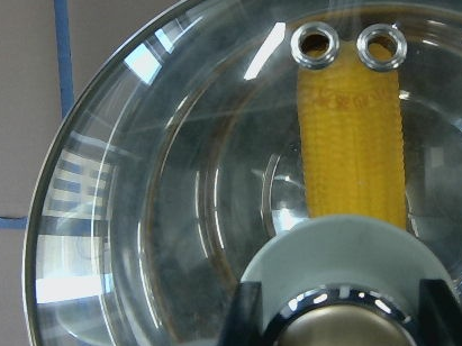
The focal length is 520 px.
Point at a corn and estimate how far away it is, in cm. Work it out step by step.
Position in the image: (349, 102)
Edge pixels: (301, 140), (402, 133)
Apparent size = sqrt((402 - 301)^2 + (140 - 133)^2) = 101 px
Real size ≈ 4.8 cm
Distance from the camera = focal length * real size / apparent size = 520 * 4.8 / 101 = 24.7 cm
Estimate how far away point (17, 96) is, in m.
0.372
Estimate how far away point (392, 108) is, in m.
0.240
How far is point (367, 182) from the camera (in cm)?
23.9
